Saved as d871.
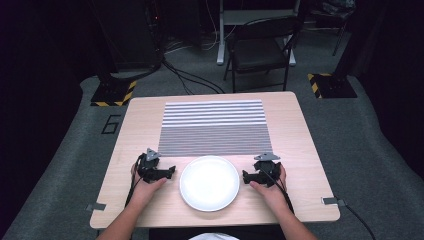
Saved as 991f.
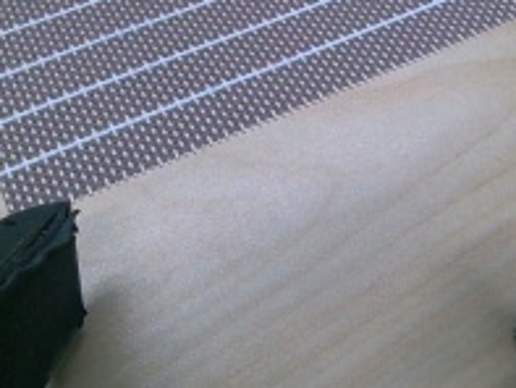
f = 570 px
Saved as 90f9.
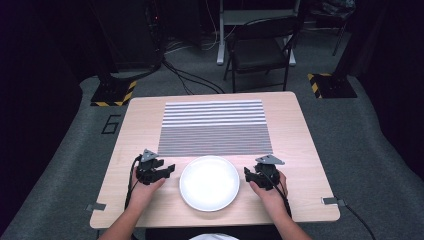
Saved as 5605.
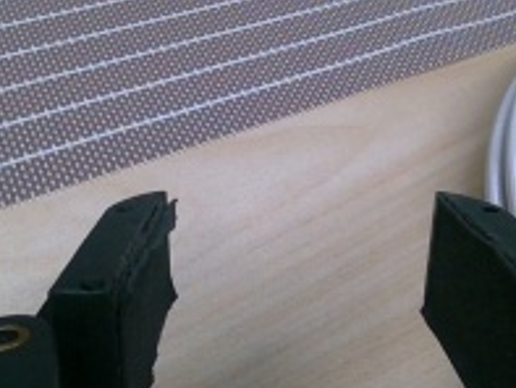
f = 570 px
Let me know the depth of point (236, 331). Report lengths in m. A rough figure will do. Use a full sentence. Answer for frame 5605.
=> Point (236, 331) has a depth from the camera of 0.14 m.
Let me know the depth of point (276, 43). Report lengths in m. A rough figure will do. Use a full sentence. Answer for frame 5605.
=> The distance from the camera to point (276, 43) comes out to 0.19 m.
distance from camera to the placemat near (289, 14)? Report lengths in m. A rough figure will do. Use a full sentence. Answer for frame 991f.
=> The picture puts the placemat near (289, 14) at a depth of 0.14 m.
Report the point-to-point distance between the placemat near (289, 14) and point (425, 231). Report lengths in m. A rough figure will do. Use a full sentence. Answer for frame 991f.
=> The real-world distance between the placemat near (289, 14) and point (425, 231) is approximately 0.06 m.
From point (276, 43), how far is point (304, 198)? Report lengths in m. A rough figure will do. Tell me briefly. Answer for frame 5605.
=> Straight-line distance, point (276, 43) to point (304, 198): 0.06 m.
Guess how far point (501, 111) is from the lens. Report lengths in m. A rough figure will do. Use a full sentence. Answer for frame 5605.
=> Looking through the camera, point (501, 111) is about 0.16 m away.
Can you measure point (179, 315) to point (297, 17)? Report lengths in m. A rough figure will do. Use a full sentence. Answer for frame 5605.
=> The distance of point (179, 315) from point (297, 17) is about 0.11 m.
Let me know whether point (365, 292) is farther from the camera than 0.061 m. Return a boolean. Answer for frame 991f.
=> true
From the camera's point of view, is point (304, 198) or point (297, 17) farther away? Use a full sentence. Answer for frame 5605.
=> Of point (297, 17) and point (304, 198), the one sitting further away is point (297, 17).
